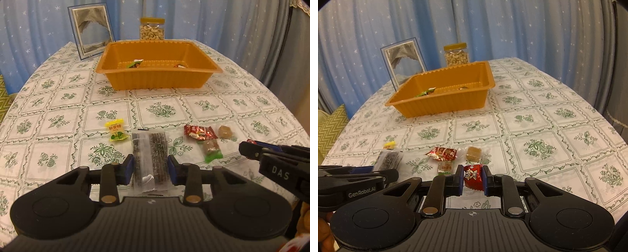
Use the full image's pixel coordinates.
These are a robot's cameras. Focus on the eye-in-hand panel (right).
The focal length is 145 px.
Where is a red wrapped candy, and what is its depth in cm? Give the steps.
Pixel: (473, 179)
Edge pixels: (472, 164), (474, 189)
Size in pixels = √((474 − 472)² + (189 − 164)²) = 25 px
True size ≈ 2.4 cm
Distance = focal length × true size / size in pixels = 145 × 2.4 / 25 = 13.9 cm
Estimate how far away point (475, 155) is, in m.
0.214
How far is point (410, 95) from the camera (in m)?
0.415
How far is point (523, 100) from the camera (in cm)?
33.9
